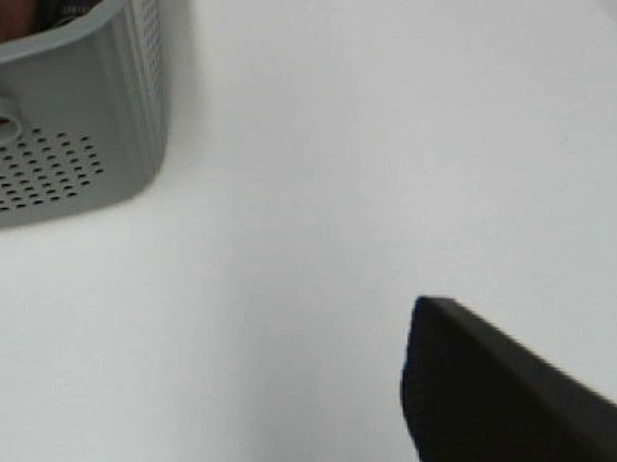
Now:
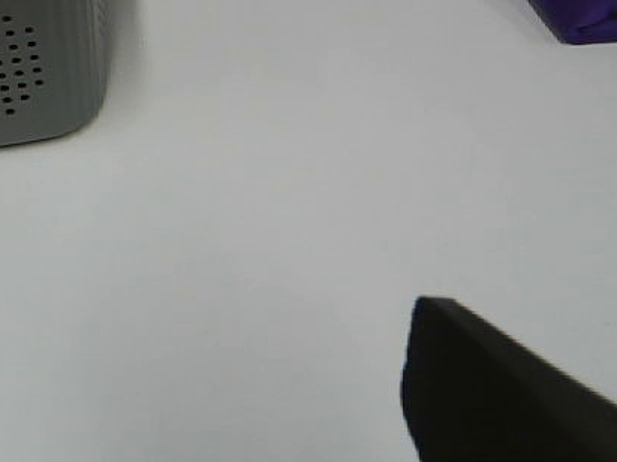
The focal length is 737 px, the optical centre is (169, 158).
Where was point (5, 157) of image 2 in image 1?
[70, 226]
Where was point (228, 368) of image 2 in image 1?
out of view
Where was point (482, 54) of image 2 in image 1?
[580, 68]
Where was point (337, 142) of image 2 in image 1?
[415, 194]
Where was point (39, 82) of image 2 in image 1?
[99, 171]
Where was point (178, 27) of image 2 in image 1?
[239, 47]
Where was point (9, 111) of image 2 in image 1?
[71, 194]
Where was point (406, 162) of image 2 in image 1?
[491, 218]
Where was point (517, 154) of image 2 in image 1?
[614, 203]
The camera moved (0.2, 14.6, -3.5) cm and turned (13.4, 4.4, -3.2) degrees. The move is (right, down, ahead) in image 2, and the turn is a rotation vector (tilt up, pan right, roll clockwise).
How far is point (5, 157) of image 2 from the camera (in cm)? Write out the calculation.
In image 1: (70, 226)
Lens distortion: small
Corrected for the turn = (70, 226) rotated by (-13.4, -4.4, 3.2) degrees = (-4, 402)
Disparity in y = 402 - 157 = 245 px
Pixels from centre = 402 - 158 = 244 px
Depth = (focal length * move down - pixels from centre * move ahead) / disparity = (737 * 14.6 - 244 * (-3.5)) / 245 = (10760.2 - (-854)) / 245 = 11614.2 / 245 = 47.4 cm
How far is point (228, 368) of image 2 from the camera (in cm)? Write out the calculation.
In image 1: out of view, so can't triangulate
Depth ≈ 37.8 cm
